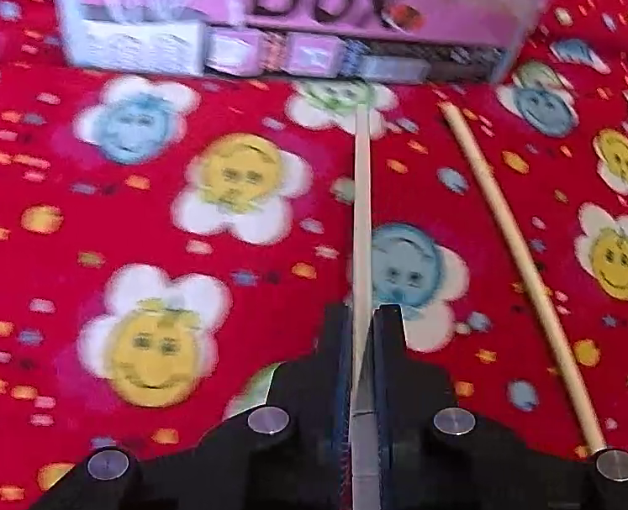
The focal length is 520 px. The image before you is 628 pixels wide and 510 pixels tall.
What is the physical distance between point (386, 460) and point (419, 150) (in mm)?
121

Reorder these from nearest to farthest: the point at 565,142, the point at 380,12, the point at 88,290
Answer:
1. the point at 88,290
2. the point at 380,12
3. the point at 565,142

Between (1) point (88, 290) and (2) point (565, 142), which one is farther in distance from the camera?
(2) point (565, 142)

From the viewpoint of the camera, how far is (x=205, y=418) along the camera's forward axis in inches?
5.09

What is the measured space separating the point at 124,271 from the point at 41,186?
41mm

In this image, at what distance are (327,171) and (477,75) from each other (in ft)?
0.293

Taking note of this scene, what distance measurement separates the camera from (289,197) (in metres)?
0.157

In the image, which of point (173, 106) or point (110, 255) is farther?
point (173, 106)

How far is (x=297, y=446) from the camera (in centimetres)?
8.1

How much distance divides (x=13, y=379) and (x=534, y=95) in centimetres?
21.9

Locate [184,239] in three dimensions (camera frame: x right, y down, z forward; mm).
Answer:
(-37, -4, 147)

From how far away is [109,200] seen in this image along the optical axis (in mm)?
148

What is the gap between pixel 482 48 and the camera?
18.7 cm

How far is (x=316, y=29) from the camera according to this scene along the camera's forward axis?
16.6 centimetres

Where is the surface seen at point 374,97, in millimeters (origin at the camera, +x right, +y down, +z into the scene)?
(22, -58, 185)

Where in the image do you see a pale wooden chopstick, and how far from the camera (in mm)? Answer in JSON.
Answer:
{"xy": [361, 197], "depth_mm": 148}

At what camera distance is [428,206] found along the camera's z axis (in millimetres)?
164

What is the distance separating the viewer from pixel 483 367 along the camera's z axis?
14.5 cm
